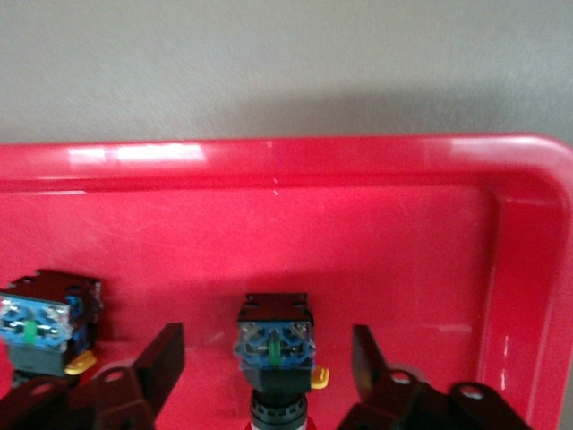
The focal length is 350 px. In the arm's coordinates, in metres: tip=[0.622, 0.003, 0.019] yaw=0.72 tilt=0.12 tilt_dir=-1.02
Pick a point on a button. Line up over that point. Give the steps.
Button: pixel (274, 336)
Going straight down, the gripper lands at: (267, 350)
Gap right in the picture ≈ 0.004 m
Gap up in the picture ≈ 0.012 m
Picture right, in the arm's axes = (cos(yaw), sin(yaw)) = (cos(0.72), sin(0.72)) = (0.752, 0.659)
Picture up, in the arm's axes = (-sin(yaw), cos(yaw)) = (-0.659, 0.752)
Move = gap right × picture right + gap up × picture up = 0.004 × (0.752, 0.659) + 0.012 × (-0.659, 0.752) = (-0.005, 0.012) m
New position = tip + move = (0.622, 0.003) + (-0.005, 0.012) = (0.617, 0.015) m
Distance to move = √((-0.005)² + 0.012²) = 0.013 m
Lined up before moving (within 0.02 m)? 0.013 < 0.02, so yes
